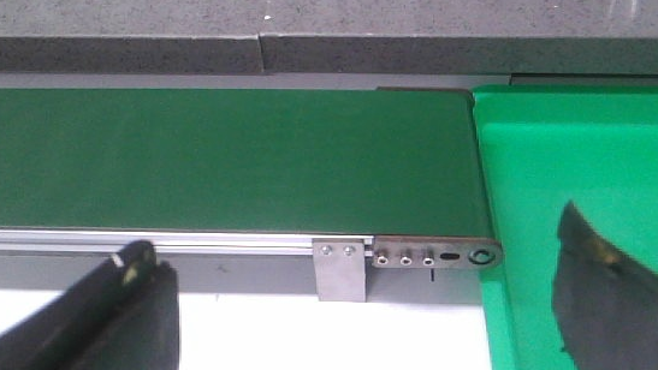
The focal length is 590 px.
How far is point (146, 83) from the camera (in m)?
0.55
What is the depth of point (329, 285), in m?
0.41
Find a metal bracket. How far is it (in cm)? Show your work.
Pixel: (337, 258)
Opposite edges: (315, 269), (365, 269)
Apparent span = 365 - 315 = 50 px
Physical span ~ 3.3 cm
Depth = focal length * physical span / apparent span = 590 * 3.3 / 50 = 38.9 cm
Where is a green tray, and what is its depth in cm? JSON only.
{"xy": [639, 156], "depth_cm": 52.0}
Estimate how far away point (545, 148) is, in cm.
53.1
